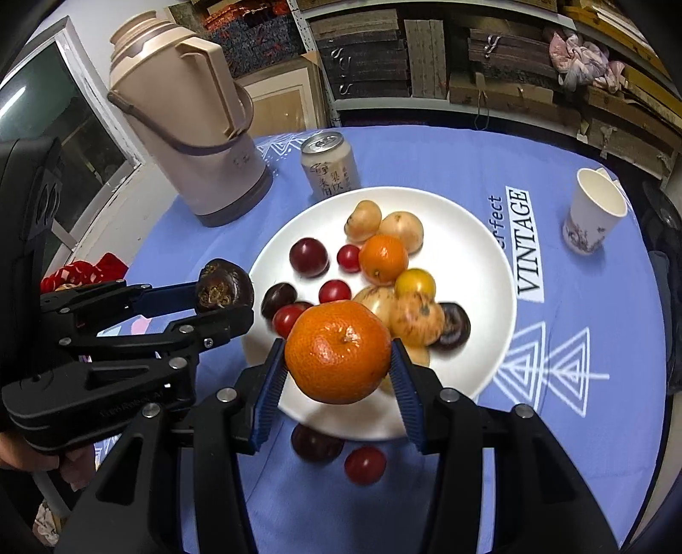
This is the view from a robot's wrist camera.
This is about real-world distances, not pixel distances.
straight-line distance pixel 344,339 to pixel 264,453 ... 18cm
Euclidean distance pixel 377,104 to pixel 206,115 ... 106cm
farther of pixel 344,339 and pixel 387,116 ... pixel 387,116
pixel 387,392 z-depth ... 20cm
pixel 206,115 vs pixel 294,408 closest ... pixel 294,408
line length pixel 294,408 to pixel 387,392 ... 8cm
